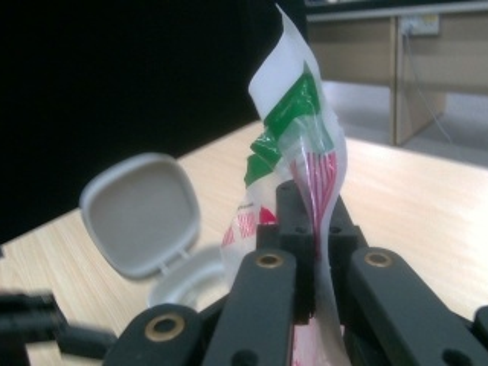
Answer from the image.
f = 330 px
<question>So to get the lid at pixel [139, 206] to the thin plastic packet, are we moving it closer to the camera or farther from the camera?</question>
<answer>closer</answer>
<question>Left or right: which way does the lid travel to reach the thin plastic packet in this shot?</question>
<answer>right</answer>
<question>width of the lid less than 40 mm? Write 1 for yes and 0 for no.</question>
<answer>0</answer>
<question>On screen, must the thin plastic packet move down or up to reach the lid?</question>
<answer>down</answer>
